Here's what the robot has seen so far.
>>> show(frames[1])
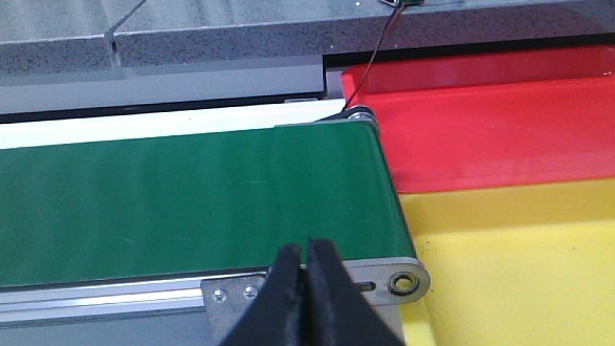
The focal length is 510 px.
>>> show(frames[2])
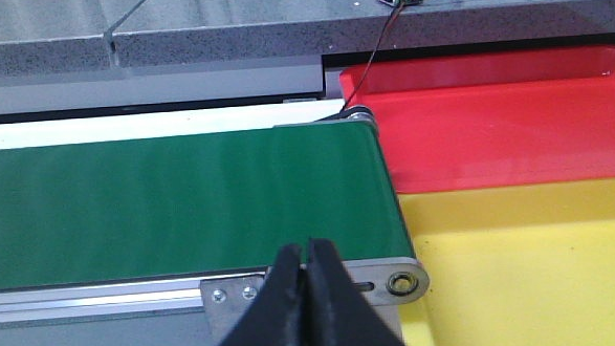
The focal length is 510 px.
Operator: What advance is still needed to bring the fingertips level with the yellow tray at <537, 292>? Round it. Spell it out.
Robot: seventeen centimetres
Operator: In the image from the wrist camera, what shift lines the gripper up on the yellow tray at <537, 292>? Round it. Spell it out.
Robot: right: fourteen centimetres; down: thirteen centimetres
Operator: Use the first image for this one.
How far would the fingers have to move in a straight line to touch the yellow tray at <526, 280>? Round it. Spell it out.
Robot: twenty-six centimetres
